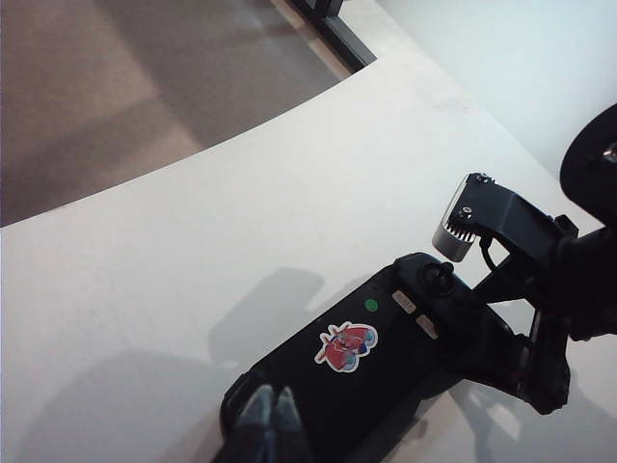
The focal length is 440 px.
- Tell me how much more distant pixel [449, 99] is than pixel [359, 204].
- 4.9 inches.
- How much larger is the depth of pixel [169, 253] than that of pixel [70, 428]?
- 2.9 inches.
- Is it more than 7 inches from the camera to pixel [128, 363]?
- Yes.
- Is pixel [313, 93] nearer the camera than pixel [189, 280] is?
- No.
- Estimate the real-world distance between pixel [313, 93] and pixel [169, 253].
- 51.9 inches.
